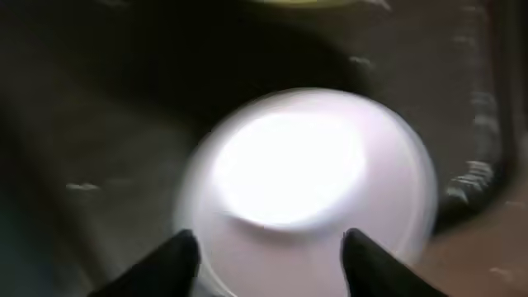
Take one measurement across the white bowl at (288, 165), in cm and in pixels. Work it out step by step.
True size ≈ 17.1 cm
Opposite edges: (180, 192), (436, 192)
Size in pixels = 436 − 180 = 256 px
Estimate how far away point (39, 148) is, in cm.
14.7
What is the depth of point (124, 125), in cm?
15.0
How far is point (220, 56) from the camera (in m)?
0.15
